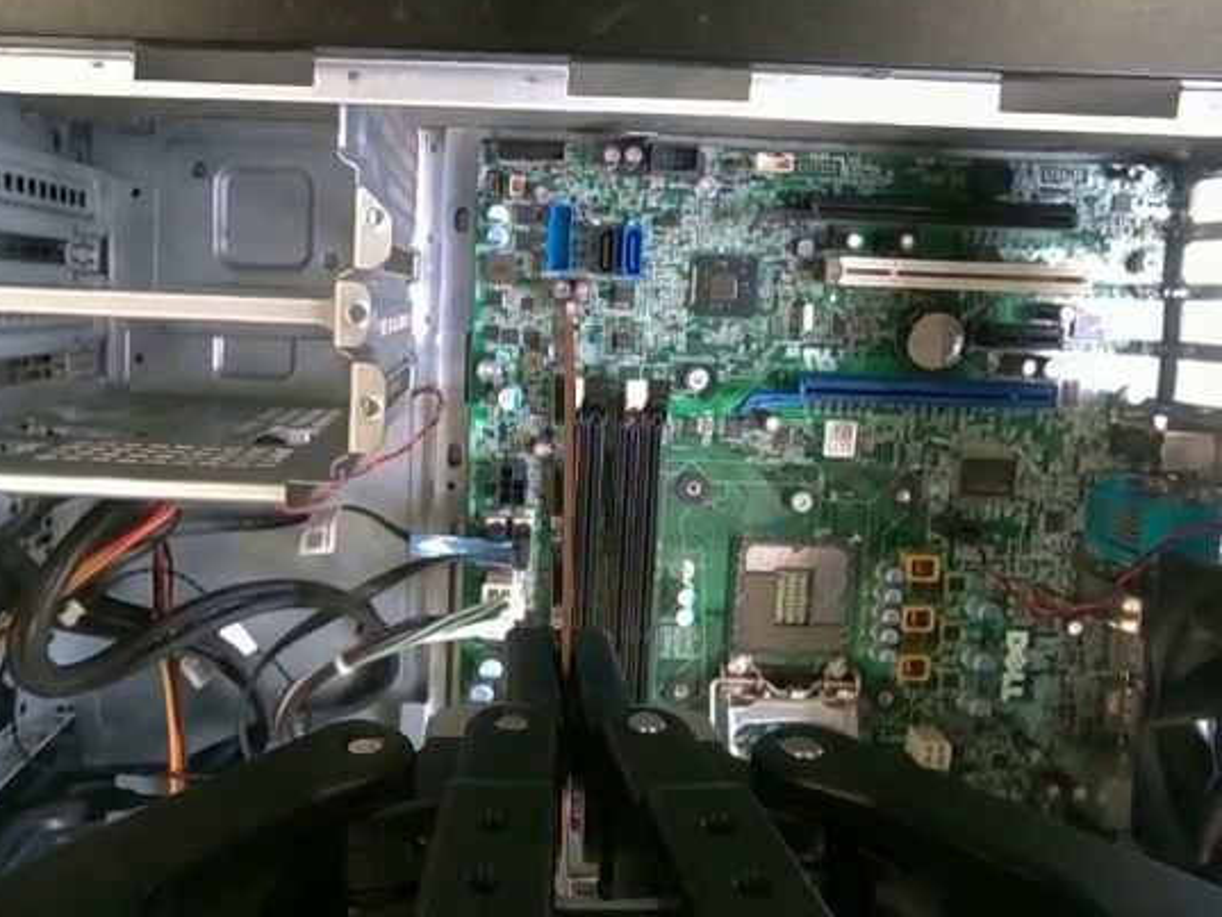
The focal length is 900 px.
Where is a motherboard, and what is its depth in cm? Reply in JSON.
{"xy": [804, 394], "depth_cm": 31.3}
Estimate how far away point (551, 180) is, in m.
0.306
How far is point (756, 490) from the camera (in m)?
0.318
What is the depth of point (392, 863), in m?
0.104
